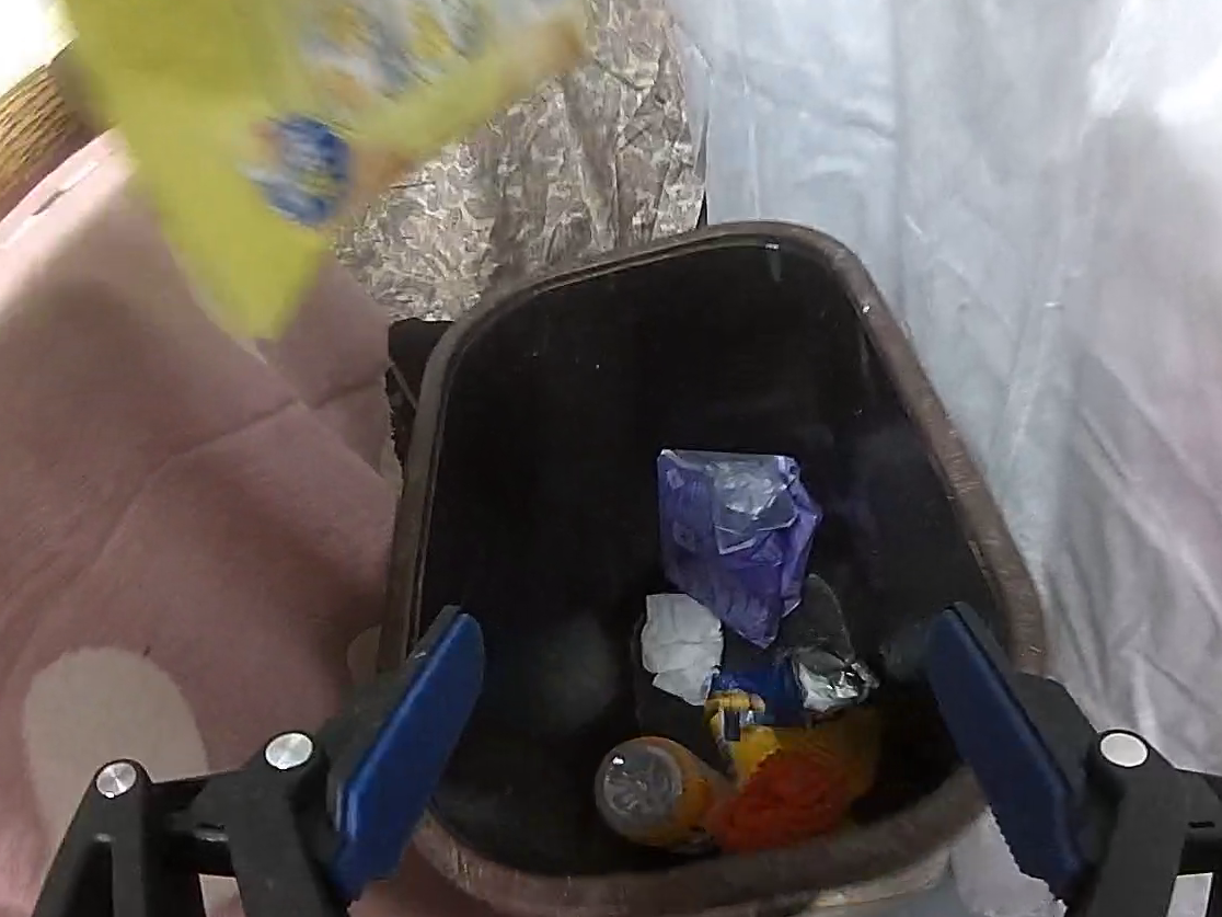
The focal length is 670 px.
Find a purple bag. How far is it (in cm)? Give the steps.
Pixel: (737, 513)
Opposite edges: (661, 545), (808, 553)
Span in pixels = √((808 − 661)² + (553 − 545)²) = 147 px
Real span ≈ 10.0 cm
Depth = focal length × real span ÷ span in pixels = 670 × 10.0 ÷ 147 = 45.6 cm
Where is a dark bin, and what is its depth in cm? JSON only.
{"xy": [737, 335], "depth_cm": 37.6}
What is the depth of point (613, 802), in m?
0.310
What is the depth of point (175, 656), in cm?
12.3
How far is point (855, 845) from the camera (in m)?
0.142
